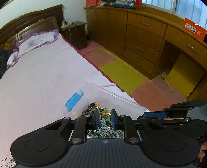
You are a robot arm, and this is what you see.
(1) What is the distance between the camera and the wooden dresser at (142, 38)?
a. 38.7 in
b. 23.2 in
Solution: a
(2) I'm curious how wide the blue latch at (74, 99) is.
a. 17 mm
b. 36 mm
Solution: b
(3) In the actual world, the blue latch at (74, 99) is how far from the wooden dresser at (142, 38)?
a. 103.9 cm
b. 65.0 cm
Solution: a
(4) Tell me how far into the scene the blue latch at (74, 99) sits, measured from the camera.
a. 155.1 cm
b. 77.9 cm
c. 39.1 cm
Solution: c
